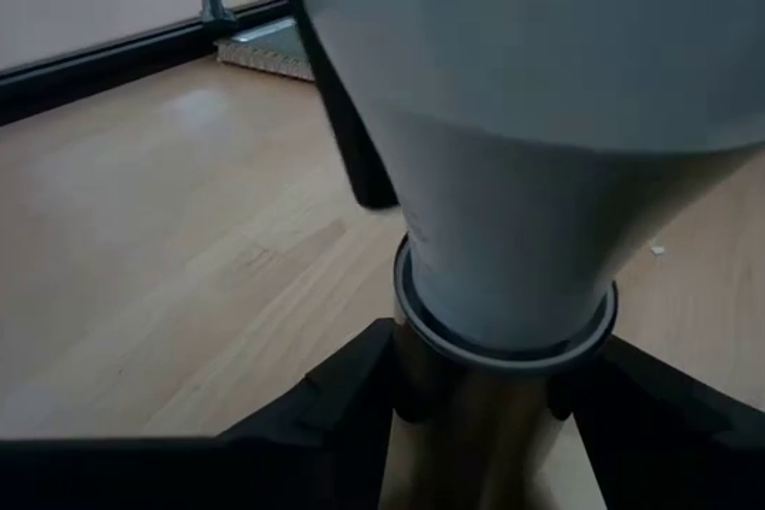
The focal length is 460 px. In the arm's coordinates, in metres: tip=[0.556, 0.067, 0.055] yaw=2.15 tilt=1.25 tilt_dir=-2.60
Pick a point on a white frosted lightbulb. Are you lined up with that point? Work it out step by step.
White frosted lightbulb: at (506, 211)
Spot straight below the gripper: (456, 434)
Error right in the picture ≈ -0.009 m, ignoring height (the point only appears right of the landing spot because of the viewpoint)
Error up in the picture ≈ -0.032 m, ignoring height (the point only appears above the landing spot because of the viewpoint)
Picture right, in the arm's axes = (cos(yaw), sin(yaw)) = (cos(2.15), sin(2.15)) = (-0.547, 0.837)
Picture up, in the arm's axes = (-sin(yaw), cos(yaw)) = (-0.837, -0.547)
Move = error right × picture right + error up × picture up = -0.009 × (-0.547, 0.837) + (-0.032) × (-0.837, -0.547) = (0.032, 0.010) m
Goal = tip + move = (0.556, 0.067) + (0.032, 0.010) = (0.588, 0.077) m
Distance to move = √(0.032² + 0.010²) = 0.034 m
Lined up (within 0.02 m)? 0.034 ≥ 0.02, so no
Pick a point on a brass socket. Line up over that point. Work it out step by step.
Brass socket: at (472, 417)
Spot straight below the gripper: (456, 434)
Error right in the picture ≈ -0.005 m, ignoring height (the point only appears right of the landing spot because of the viewpoint)
Error up in the picture ≈ -0.026 m, ignoring height (the point only appears above the landing spot because of the viewpoint)
Picture right, in the arm's axes = (cos(yaw), sin(yaw)) = (cos(2.15), sin(2.15)) = (-0.547, 0.837)
Picture up, in the arm's axes = (-sin(yaw), cos(yaw)) = (-0.837, -0.547)
Move = error right × picture right + error up × picture up = -0.005 × (-0.547, 0.837) + (-0.026) × (-0.837, -0.547) = (0.024, 0.010) m
Goal = tip + move = (0.556, 0.067) + (0.024, 0.010) = (0.580, 0.077) m
Distance to move = √(0.024² + 0.010²) = 0.026 m
Lined up before moving (within 0.02 m)? 0.026 ≥ 0.02, so no
